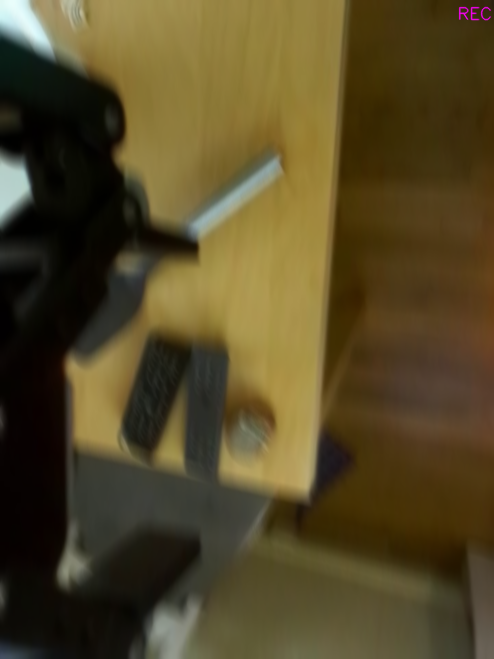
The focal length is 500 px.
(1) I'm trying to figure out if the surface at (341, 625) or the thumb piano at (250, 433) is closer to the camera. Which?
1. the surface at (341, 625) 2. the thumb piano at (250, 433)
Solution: 2
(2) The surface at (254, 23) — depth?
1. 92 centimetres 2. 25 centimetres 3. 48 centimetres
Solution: 3
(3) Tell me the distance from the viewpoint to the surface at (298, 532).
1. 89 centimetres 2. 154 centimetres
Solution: 2
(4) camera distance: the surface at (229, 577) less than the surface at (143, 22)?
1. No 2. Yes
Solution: 1
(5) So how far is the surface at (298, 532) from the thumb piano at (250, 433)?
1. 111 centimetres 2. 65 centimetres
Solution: 1
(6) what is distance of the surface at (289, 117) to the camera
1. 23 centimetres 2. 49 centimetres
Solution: 2
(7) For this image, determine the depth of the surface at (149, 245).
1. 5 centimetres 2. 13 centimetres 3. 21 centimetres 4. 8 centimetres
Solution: 2
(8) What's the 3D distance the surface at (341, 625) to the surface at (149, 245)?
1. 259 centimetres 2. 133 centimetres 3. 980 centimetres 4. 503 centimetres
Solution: 2
